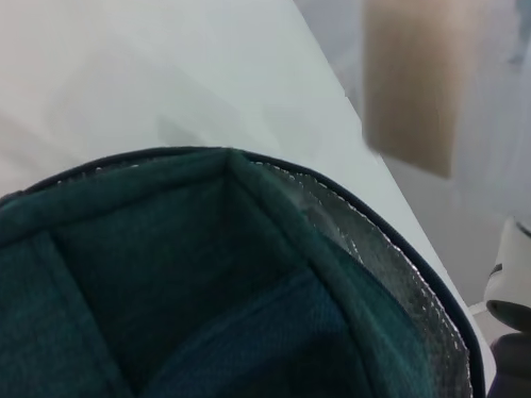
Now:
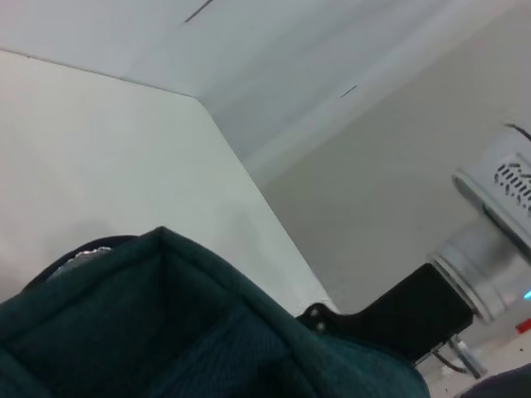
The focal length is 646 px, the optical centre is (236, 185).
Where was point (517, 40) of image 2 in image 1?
out of view
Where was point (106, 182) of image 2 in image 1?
[180, 82]
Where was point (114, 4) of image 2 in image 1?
out of view
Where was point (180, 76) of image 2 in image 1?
out of view
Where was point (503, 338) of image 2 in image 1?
out of view
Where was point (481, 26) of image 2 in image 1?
out of view
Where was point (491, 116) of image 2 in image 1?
out of view
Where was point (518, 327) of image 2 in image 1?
out of view
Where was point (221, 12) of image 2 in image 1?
out of view
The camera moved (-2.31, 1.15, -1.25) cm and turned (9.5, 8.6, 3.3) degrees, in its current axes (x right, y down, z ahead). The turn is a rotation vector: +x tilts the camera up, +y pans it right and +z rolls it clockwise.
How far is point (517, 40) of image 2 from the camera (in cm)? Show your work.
In image 1: out of view, so can't triangulate
Depth ≈ 162.8 cm
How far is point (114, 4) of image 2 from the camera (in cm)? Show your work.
In image 1: out of view, so can't triangulate
Depth ≈ 61.0 cm
